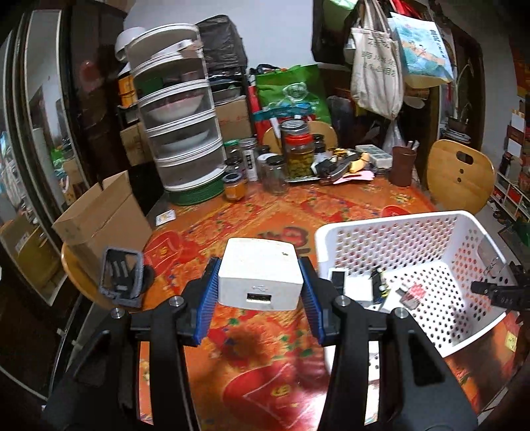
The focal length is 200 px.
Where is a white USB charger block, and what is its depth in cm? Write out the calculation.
Location: (260, 272)
Opposite edges: (218, 271), (302, 279)
Apparent size = sqrt((302 - 218)^2 + (279 - 271)^2) = 84 px
True size: about 4.4 cm
Distance from the camera = focal length * true size / apparent size = 200 * 4.4 / 84 = 10.5 cm
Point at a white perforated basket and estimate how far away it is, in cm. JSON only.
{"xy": [431, 222], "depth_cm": 25.0}
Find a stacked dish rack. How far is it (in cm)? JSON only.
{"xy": [179, 123], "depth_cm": 52.0}
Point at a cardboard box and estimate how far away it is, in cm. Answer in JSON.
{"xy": [99, 215], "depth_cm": 34.1}
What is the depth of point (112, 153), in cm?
92.4
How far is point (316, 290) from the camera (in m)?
0.085
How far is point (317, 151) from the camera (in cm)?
66.6
